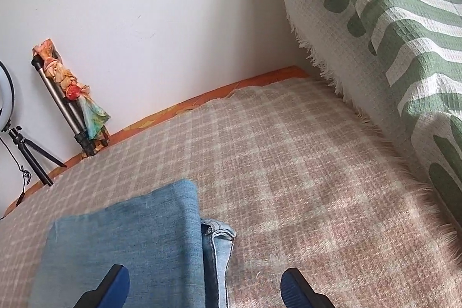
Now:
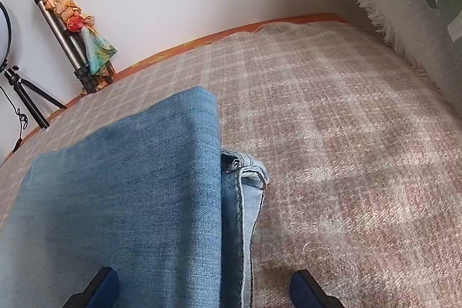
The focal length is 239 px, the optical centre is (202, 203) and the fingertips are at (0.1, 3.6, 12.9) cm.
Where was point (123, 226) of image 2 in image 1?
[143, 271]
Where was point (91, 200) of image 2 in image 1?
[117, 254]
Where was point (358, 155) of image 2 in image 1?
[299, 208]
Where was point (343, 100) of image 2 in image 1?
[292, 163]
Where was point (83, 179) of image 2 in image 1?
[107, 240]
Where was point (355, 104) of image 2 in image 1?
[301, 165]
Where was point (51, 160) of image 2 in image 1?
[74, 223]
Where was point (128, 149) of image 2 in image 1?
[141, 220]
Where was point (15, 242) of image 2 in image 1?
[51, 287]
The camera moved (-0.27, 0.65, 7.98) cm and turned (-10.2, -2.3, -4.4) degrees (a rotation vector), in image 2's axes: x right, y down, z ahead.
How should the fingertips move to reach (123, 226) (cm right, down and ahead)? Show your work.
In image 1: (143, 271)
Lens distortion: too large to triangulate
Depth by eye ≈ 12.3 cm
Right of the camera = (x - centre x) * depth / focal length = (123 - 202) * 12.3 / 239 = -4.1 cm
Down from the camera = (y - centre y) * depth / focal length = (226 - 203) * 12.3 / 239 = 1.2 cm
Offset = (right, down, depth) - fingertips = (-4.1, 1.2, 12.3) - (0.1, 3.6, 12.9) = (-4.2, -2.4, -0.6) cm
Between the fingers? no
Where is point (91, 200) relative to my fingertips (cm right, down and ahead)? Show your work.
In image 1: (117, 254)
Lens distortion: small
Corrected for the turn = (117, 254) rotated by (10.2, 2.3, 4.4) degrees = (127, 204)
Parallax in x = 127 - 91 = 36 px
Pixels from centre = 127 - 202 = -75 px
Depth = (focal length * move right - pixels from centre * move ahead) / parallax = (239 * (-0.27) - (-75) * 7.98) / 36 = (-64.53 - (-598.5)) / 36 = 533.97 / 36 = 14.8 cm
Right of the camera ≈ -7.5 cm
Down from the camera ≈ -0.2 cm
Offset = (right, down, depth) - fingertips = (-7.5, -0.2, 14.8) - (0.1, 3.6, 12.9) = (-7.6, -3.8, 1.9) cm
Between the fingers? no
